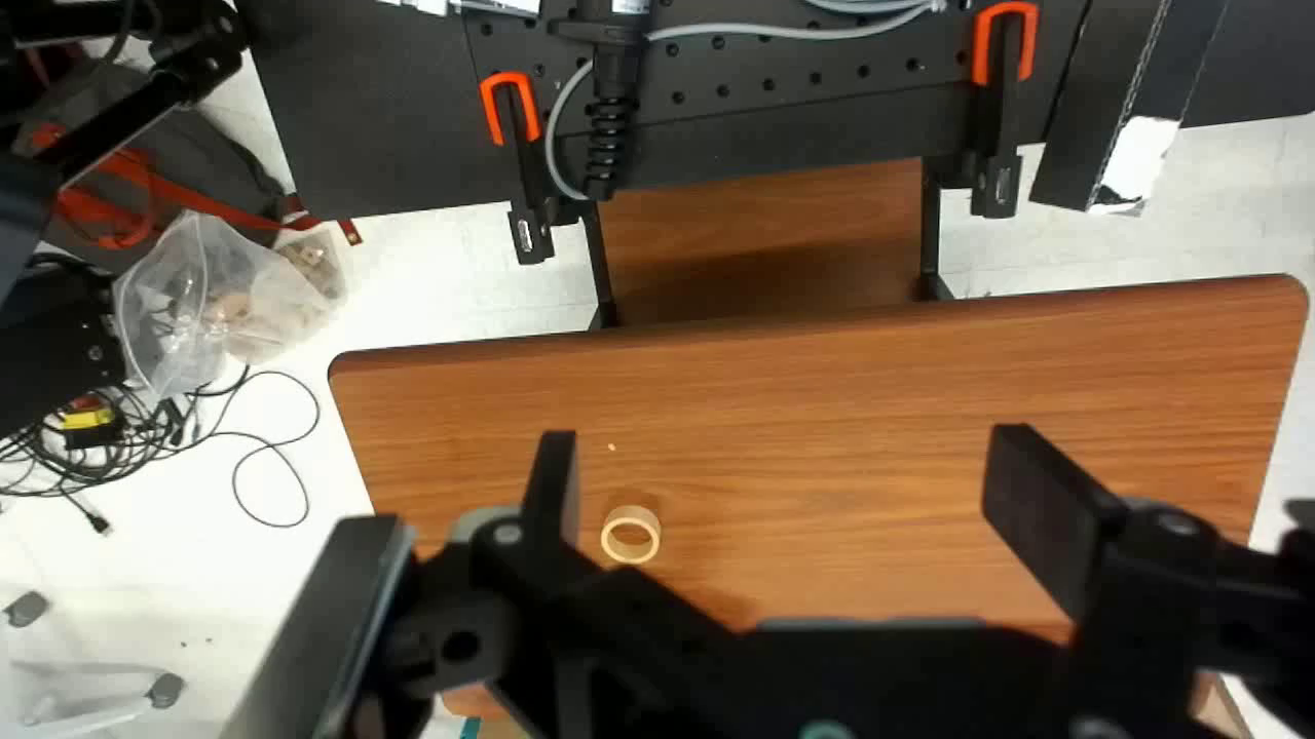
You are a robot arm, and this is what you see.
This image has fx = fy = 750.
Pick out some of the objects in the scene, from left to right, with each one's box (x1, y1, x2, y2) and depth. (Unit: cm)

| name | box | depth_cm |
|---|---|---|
| black cable | [0, 365, 322, 533] | 147.2 |
| gray backpack | [14, 64, 291, 272] | 105.6 |
| clear plastic bag | [114, 211, 347, 397] | 101.6 |
| orange clamp | [972, 0, 1039, 87] | 40.7 |

